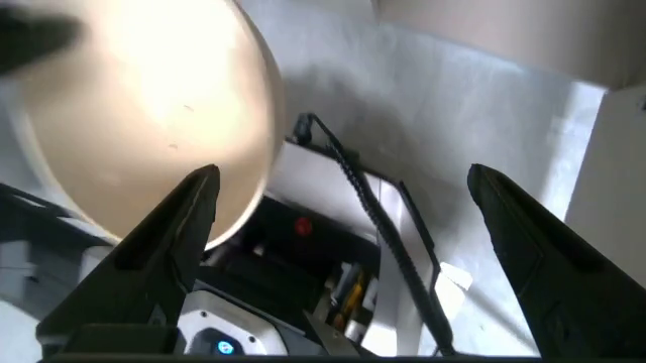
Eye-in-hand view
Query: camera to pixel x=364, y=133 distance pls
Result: ~73 cm
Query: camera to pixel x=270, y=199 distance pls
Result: ~58 cm
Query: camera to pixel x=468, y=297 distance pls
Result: ~73 cm
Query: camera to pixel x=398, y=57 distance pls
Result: ~68 cm
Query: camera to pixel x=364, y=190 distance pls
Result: ~53 cm
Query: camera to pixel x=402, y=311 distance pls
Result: ~53 cm
